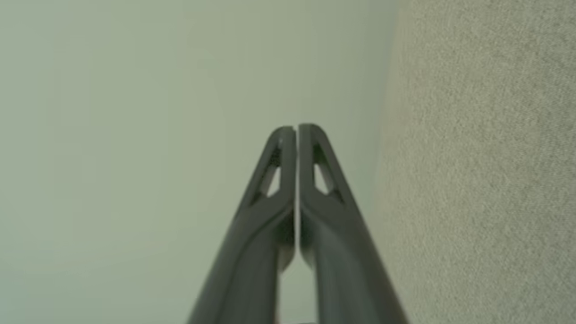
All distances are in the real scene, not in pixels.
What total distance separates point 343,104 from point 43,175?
58.3 centimetres

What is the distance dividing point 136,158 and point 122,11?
29.1 centimetres

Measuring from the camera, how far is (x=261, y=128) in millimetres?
822

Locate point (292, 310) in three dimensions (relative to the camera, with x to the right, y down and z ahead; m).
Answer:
(0.013, 0.398, 1.259)

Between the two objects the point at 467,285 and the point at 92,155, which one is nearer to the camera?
the point at 467,285

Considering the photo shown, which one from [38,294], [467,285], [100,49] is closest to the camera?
[467,285]

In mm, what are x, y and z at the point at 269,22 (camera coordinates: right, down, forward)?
(-30, -226, 695)

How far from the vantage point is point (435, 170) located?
13.46 inches

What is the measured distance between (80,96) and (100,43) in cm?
10.9

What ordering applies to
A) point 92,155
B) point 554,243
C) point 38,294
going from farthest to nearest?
point 38,294 → point 92,155 → point 554,243

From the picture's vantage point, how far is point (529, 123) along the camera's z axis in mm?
218

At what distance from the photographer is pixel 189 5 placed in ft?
2.189

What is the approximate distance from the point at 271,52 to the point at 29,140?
46.8cm

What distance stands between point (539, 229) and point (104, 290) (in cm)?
103.5

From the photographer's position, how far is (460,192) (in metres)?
0.302

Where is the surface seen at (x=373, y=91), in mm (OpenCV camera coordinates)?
(155, -128, 792)

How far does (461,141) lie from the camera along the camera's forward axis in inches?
11.55

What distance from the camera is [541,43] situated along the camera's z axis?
203 mm

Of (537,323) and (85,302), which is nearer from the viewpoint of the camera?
(537,323)

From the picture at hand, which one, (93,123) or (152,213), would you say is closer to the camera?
(93,123)

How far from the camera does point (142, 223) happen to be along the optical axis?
940 mm

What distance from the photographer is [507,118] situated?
0.775 feet

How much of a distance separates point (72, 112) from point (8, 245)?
14.96 inches
